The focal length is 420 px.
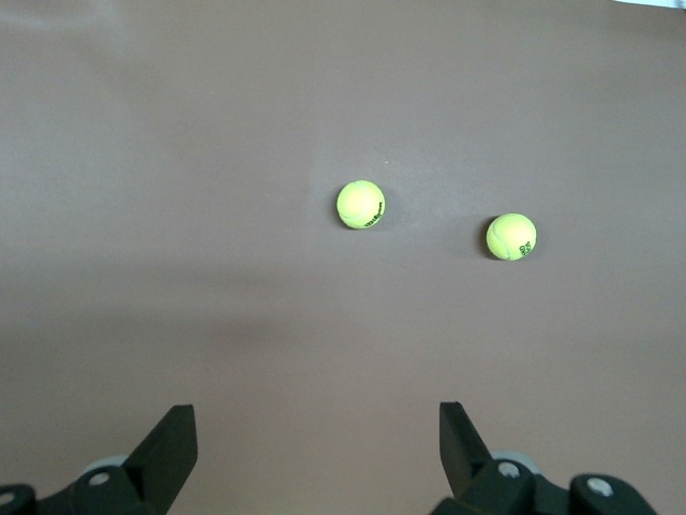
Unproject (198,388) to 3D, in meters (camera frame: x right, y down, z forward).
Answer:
(-0.224, 0.198, 0.631)

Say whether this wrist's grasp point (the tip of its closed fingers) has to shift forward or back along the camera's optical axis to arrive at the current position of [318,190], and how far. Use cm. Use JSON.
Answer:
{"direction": "forward", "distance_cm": 45.3}

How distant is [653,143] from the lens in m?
0.64

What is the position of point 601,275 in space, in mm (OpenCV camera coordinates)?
(405, 25, 650)

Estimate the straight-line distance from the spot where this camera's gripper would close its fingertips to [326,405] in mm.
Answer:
510

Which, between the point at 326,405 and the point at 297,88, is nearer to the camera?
the point at 297,88

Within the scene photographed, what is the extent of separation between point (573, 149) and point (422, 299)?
326 millimetres

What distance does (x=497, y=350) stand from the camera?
65.3 centimetres

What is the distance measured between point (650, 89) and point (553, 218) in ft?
0.80

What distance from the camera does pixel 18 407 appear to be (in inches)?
24.33

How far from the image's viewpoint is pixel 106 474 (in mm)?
104

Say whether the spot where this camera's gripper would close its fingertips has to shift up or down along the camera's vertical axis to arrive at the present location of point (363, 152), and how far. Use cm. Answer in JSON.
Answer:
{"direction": "up", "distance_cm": 21.7}

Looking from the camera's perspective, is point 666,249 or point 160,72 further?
point 666,249

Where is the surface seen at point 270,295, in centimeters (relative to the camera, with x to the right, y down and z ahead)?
(-11.3, 5.5, 62.5)

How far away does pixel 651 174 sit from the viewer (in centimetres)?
63.9

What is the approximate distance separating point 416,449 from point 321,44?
2.083ft

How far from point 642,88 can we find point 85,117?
829 millimetres

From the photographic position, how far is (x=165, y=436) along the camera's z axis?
0.12m

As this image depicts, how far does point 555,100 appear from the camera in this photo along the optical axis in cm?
62.2

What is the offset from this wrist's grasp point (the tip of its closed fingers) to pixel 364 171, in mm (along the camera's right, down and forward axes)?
(39, -191, 454)

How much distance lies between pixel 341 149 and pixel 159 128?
265mm

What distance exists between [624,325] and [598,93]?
365mm

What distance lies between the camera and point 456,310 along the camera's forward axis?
0.64 metres

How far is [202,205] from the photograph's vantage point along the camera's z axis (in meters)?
0.61
